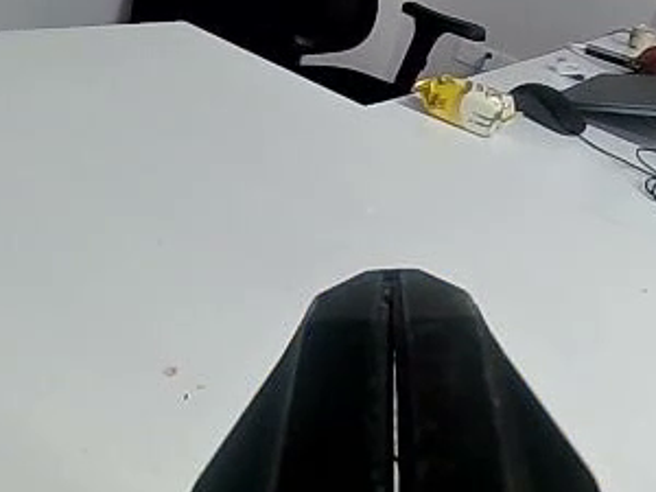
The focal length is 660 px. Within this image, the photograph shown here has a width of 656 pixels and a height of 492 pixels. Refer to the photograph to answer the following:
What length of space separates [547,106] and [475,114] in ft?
0.512

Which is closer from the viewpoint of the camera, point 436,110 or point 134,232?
point 134,232

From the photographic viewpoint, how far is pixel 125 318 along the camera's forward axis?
31.3 cm

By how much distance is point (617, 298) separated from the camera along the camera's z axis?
0.439 m

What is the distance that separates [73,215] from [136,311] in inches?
3.48

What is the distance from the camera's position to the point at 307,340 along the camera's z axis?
7.7 cm

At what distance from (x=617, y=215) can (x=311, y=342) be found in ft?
1.854

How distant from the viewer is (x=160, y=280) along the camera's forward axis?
1.119ft

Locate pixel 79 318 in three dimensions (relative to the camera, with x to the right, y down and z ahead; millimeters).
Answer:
(-110, 32, 306)

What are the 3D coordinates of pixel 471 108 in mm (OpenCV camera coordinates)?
(142, -136, 645)

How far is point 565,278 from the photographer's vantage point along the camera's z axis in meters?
0.446

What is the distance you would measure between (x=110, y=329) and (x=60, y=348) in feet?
0.075

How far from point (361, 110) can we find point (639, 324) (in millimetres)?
326

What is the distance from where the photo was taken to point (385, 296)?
0.083 m

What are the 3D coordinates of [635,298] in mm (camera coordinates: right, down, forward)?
(213, 36, 446)

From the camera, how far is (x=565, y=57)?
44.92 inches

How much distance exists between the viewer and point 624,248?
516 mm

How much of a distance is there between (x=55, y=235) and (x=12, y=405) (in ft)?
0.388

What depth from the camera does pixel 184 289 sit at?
340 millimetres
